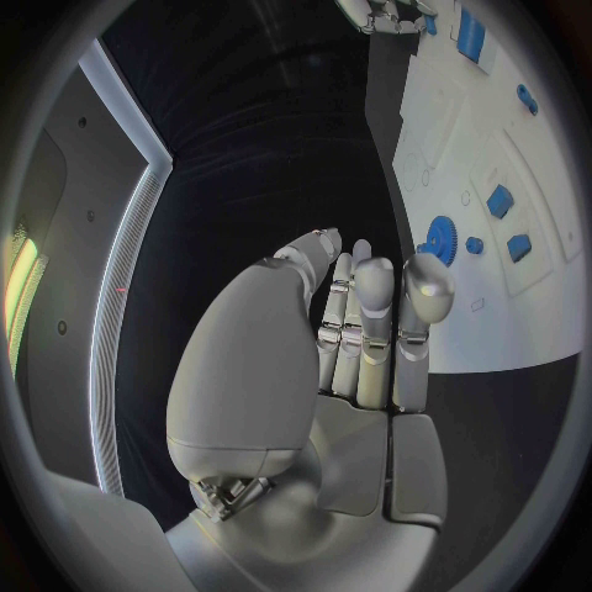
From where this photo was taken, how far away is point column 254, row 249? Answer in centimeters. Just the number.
75.5
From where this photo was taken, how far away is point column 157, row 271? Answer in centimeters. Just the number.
85.7
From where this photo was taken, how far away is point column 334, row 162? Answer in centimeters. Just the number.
77.8
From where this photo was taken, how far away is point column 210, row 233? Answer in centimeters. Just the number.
83.0
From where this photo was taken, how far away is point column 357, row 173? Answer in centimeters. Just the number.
74.3
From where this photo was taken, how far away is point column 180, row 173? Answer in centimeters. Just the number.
105.2
